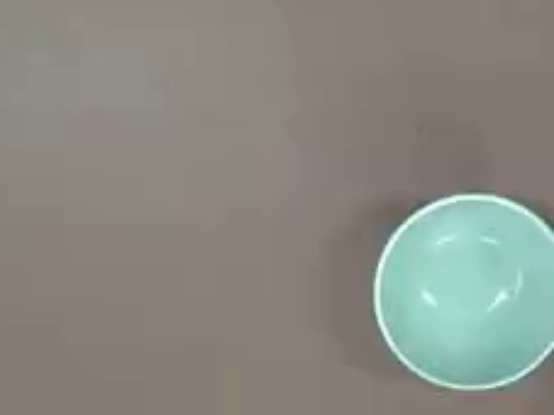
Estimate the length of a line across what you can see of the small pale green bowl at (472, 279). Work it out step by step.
Actual size ≈ 12.2 cm
Opposite edges: (473, 194), (473, 389)
Size in pixels = 389 - 194 = 195 px
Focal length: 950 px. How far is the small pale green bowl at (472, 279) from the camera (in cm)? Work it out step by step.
Distance = focal length · actual size / size in pixels = 950 · 12.2 / 195 = 59.4 cm
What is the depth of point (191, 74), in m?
0.605
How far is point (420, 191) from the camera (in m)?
0.620
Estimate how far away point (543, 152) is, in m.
0.615
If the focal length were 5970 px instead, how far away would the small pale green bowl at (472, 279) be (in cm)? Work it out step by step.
Distance = focal length · actual size / size in pixels = 5970 · 12.2 / 195 = 373.5 cm
